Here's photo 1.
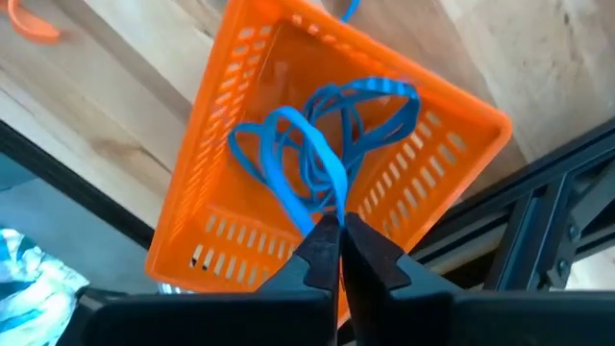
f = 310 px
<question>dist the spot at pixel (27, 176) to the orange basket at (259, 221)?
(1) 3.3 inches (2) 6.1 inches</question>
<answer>2</answer>
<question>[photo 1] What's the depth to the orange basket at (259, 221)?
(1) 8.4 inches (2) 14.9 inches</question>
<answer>1</answer>
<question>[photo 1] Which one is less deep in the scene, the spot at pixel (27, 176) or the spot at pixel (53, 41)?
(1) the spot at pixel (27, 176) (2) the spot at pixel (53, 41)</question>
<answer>2</answer>
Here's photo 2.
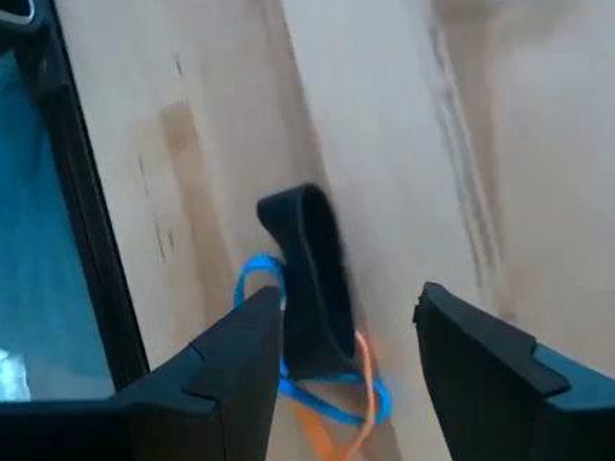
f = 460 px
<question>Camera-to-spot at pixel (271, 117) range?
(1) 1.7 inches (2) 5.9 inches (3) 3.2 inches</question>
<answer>2</answer>
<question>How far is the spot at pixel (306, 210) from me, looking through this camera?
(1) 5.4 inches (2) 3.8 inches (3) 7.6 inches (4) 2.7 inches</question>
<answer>1</answer>
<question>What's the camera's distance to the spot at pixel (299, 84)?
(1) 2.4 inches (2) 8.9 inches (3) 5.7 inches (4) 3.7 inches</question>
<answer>3</answer>
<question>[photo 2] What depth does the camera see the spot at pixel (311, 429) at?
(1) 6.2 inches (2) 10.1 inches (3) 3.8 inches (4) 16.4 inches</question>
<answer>1</answer>
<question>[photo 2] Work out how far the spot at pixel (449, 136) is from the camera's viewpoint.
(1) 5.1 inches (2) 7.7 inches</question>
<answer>1</answer>
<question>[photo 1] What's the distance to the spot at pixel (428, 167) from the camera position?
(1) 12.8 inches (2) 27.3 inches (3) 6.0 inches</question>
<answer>3</answer>
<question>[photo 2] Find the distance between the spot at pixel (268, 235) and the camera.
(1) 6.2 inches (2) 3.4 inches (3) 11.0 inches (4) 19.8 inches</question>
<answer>1</answer>
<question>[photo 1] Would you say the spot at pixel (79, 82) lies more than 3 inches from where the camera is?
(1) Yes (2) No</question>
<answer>1</answer>
